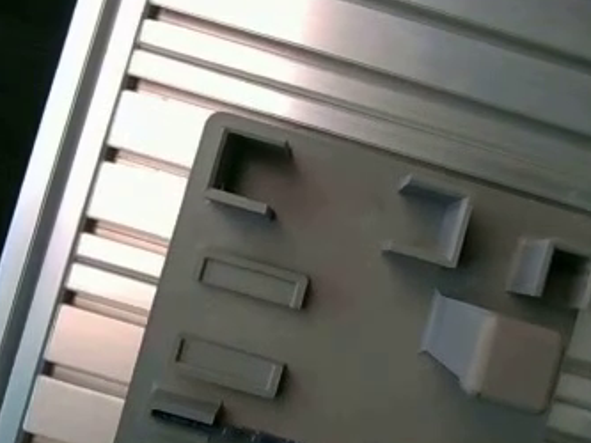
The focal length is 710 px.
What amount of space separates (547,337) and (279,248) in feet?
0.558

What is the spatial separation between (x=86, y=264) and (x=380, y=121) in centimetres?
17.5

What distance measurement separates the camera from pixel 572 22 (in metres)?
0.375

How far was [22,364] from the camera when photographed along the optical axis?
1.240ft

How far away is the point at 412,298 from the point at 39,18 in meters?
1.055

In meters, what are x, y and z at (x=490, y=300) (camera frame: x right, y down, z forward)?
(0.103, 0.042, 0.366)

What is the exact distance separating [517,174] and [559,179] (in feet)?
0.076

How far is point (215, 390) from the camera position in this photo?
1.198 ft

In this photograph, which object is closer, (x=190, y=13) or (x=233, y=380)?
(x=233, y=380)

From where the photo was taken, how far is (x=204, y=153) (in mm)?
376

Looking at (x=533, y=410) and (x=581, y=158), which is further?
(x=581, y=158)

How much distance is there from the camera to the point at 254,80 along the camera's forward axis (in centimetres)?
38.1

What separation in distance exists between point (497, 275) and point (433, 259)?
0.056 m

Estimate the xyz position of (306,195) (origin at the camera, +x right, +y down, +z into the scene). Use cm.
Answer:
(0.6, -1.3, 37.1)

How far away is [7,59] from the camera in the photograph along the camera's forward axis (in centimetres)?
121.7

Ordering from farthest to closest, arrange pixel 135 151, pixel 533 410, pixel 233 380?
pixel 135 151 → pixel 233 380 → pixel 533 410

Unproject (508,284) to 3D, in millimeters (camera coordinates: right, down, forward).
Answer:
(112, 33, 364)

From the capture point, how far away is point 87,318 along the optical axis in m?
0.379

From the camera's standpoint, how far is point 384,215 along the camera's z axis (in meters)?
0.368

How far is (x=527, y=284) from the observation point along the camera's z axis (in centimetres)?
33.8

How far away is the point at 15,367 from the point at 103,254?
77 mm

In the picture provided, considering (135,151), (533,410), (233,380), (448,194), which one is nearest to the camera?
(533,410)

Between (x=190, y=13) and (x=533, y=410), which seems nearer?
(x=533, y=410)
